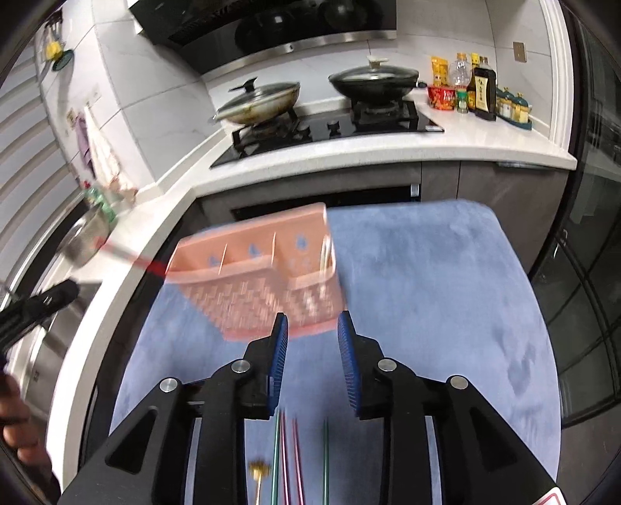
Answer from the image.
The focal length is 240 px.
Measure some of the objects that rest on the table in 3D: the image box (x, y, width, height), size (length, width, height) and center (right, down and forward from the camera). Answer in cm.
- pink plastic basket: [167, 204, 176, 136], [18.9, 7.6, 14.7], [-6.0, 4.2, 29.1] cm

